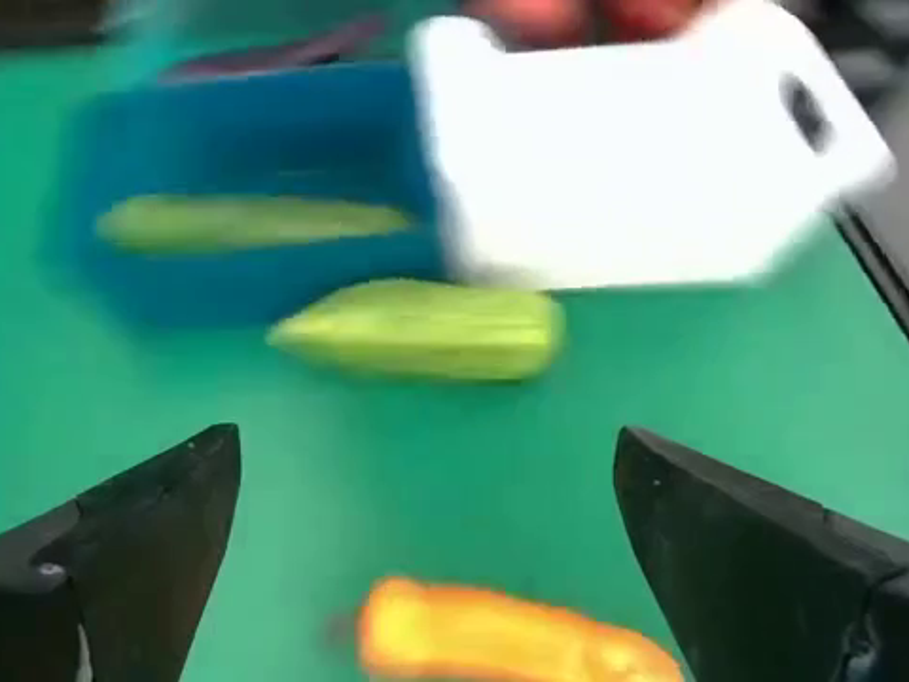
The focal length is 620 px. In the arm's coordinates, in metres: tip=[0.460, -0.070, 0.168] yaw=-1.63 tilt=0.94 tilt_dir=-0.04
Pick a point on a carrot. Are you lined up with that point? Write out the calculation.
Carrot: pixel (493, 635)
Where the gripper would land if lowered vertically: (417, 605)
Offset right in the image ≈ 0.027 m
Offset up in the image ≈ -0.009 m
Image right, in the arm's axes = (cos(yaw), sin(yaw)) = (cos(-1.63), sin(-1.63)) = (-0.059, -0.998)
Image up, in the arm's axes = (-sin(yaw), cos(yaw)) = (0.998, -0.059)
Move = offset right * image right + offset up * image up = 0.027 * (-0.059, -0.998) + (-0.009) * (0.998, -0.059) = (-0.011, -0.026) m
Goal = tip + move = (0.460, -0.070) + (-0.011, -0.026) = (0.449, -0.096) m
Length of the move = sqrt((-0.011)^2 + (-0.026)^2) = 0.028 m
Lined up (within 0.02 m)? 0.028 >= 0.02, so no
